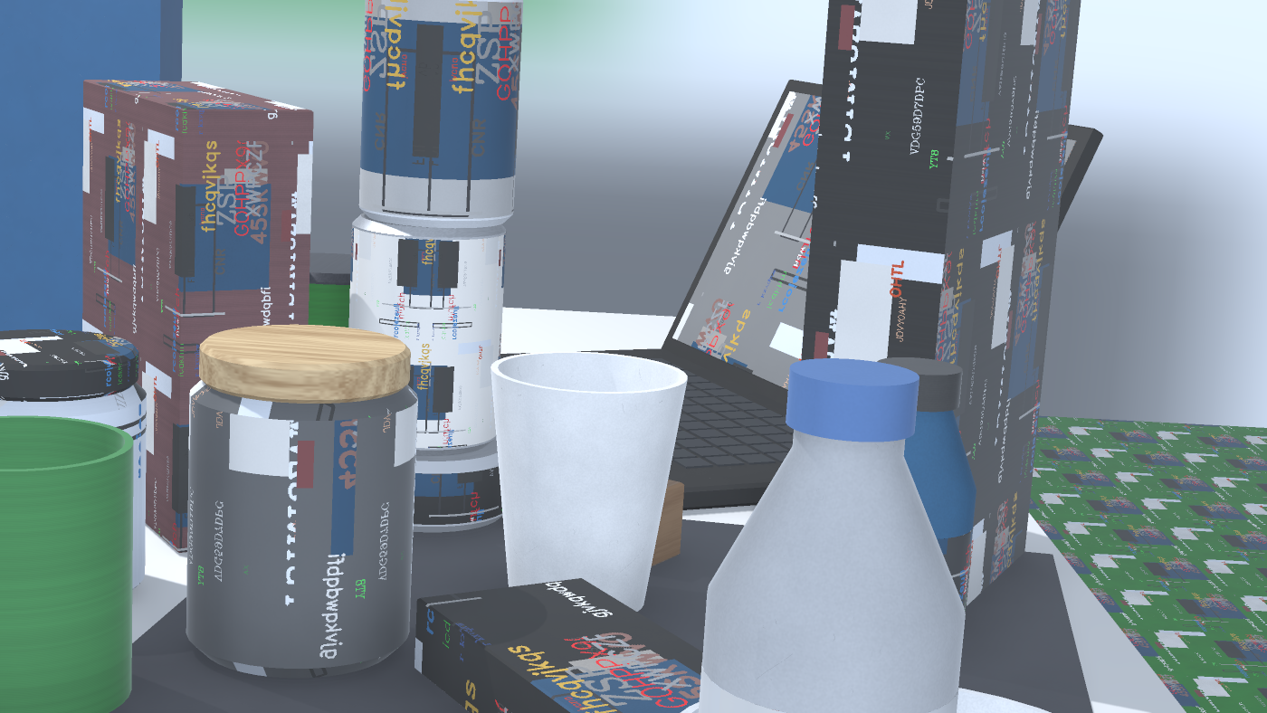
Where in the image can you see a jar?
(300,499)

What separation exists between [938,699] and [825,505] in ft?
0.17

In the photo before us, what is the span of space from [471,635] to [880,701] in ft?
0.97

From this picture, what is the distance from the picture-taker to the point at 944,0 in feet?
2.45

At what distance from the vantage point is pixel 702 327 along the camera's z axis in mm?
1316

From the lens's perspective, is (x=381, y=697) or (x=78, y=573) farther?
(x=381, y=697)

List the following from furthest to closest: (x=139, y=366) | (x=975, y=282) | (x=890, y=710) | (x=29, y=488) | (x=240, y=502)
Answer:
(x=139, y=366), (x=975, y=282), (x=240, y=502), (x=29, y=488), (x=890, y=710)

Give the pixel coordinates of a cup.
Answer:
(585, 465)

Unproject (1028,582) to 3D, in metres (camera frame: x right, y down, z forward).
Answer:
(0.184, 0.105, 0.914)

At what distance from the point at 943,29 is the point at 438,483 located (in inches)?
13.06

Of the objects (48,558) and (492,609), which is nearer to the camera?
(48,558)

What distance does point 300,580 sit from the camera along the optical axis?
0.73 meters

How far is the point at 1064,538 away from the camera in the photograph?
419.1 cm

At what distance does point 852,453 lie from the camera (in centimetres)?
44.5

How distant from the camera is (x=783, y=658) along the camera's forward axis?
17.34 inches

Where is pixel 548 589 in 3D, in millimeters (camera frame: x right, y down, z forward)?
(-33, 91, 770)

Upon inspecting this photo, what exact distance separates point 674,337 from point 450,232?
0.44 meters

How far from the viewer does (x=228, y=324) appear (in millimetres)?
871

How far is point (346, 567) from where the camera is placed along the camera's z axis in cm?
73.2
